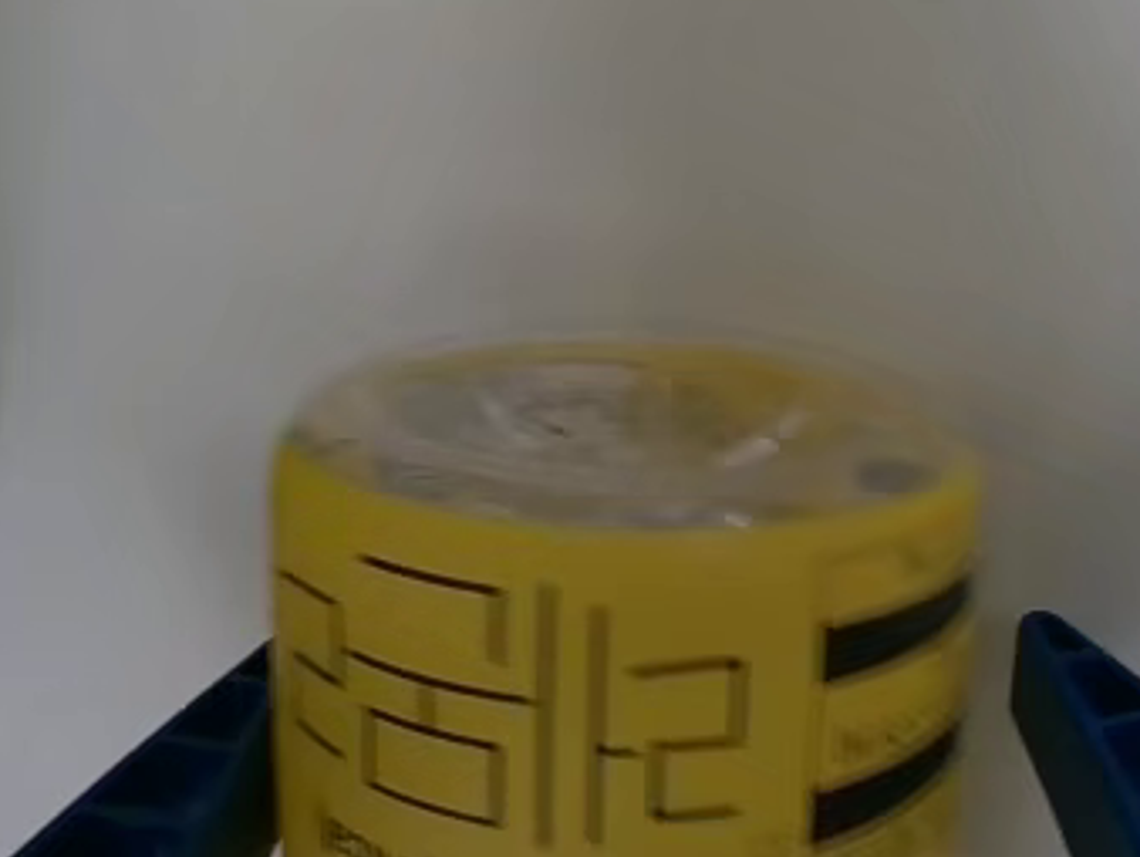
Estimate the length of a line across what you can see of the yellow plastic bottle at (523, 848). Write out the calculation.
Physical span ~ 5.8 cm
Edge pixels: (285, 848), (952, 848)
Span in the image = 952 - 285 = 667 px
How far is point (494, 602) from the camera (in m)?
0.093
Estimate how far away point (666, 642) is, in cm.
9.2
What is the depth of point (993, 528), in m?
0.144
